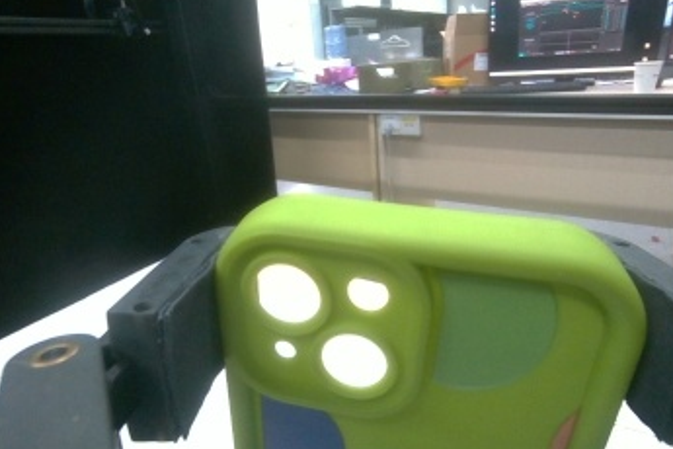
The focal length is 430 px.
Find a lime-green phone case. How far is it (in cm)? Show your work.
Location: (434, 328)
Opposite edges: (221, 325), (644, 325)
Span in the image = 644 - 221 = 423 px
Real span ≈ 7.7 cm
Distance from the camera = focal length * real span / span in the image = 430 * 7.7 / 423 = 7.8 cm
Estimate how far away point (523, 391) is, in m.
0.078
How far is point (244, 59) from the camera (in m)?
1.376
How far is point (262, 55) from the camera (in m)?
1.348
